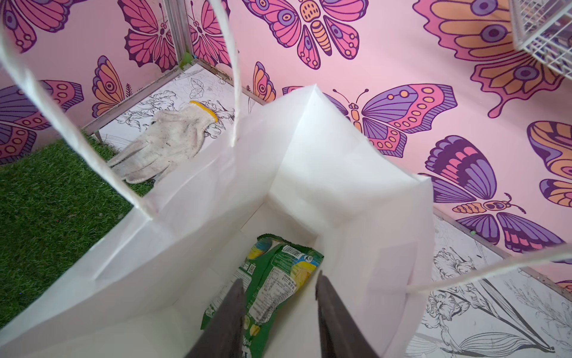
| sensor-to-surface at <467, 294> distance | 395 millimeters |
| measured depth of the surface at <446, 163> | 412 millimeters |
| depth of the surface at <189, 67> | 514 millimeters |
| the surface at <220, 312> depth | 72 millimeters |
